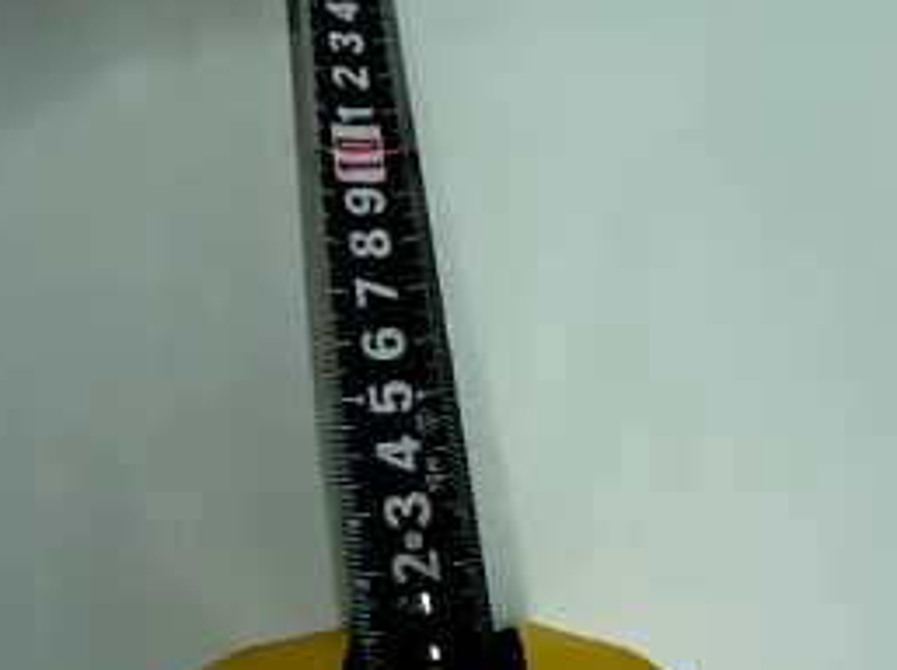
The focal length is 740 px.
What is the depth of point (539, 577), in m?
0.13
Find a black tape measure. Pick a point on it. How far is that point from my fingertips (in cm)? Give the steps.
Where the fingertips would meet: pixel (456, 606), depth ≈ 12.5 cm
Black tape measure: pixel (399, 465), depth ≈ 11.8 cm
Forward = object depth - fingertip depth = 11.8 - 12.5 = -0.7 cm
Right of the fingertips ≈ -1.0 cm
Down from the fingertips ≈ -3.0 cm
Total distance = √(forward² + right² + down²) = √((-0.7)² + (-1.0)² + (-3.0)²) = 3.2 cm
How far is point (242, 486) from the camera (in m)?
0.14
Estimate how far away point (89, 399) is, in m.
0.14
